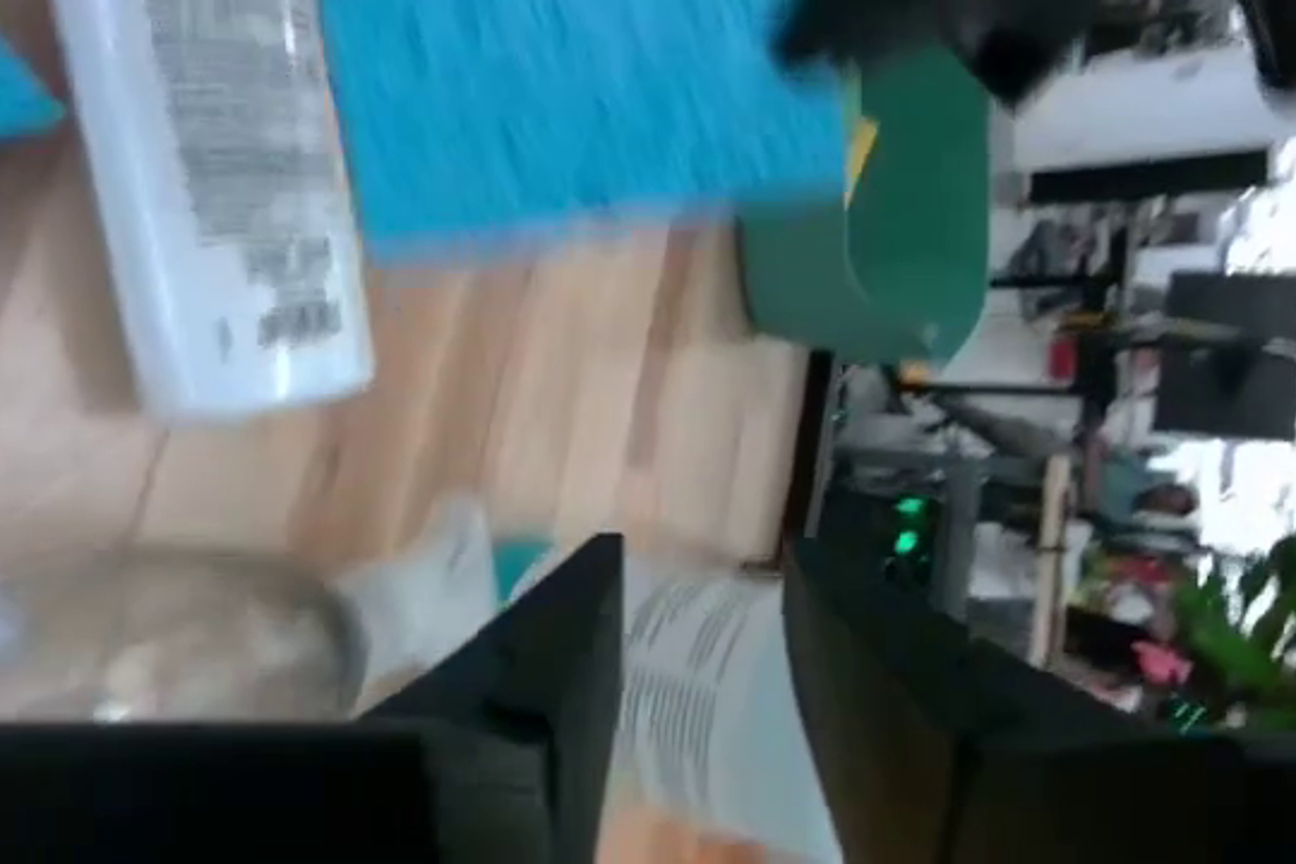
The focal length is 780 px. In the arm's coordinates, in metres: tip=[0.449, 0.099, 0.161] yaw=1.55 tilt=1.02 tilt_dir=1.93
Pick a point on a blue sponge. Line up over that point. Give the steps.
Blue sponge: pixel (538, 111)
Spot straight below the gripper: (129, 491)
Gap right in the image ≈ 0.022 m
Gap up in the image ≈ 0.080 m
Image right, in the arm's axes = (cos(yaw), sin(yaw)) = (cos(1.55), sin(1.55)) = (0.021, 1.000)
Image up, in the arm's axes = (-sin(yaw), cos(yaw)) = (-1.000, 0.021)
Move = gap right · image right + gap up · image up = 0.022 · (0.021, 1.000) + 0.080 · (-1.000, 0.021) = (-0.080, 0.024) m
Target = tip + move = (0.449, 0.099) + (-0.080, 0.024) = (0.369, 0.123) m
Length of the move = √((-0.080)² + 0.024²) = 0.084 m
Lined up to begin with (within 0.02 m)? 0.084 ≥ 0.02, so no
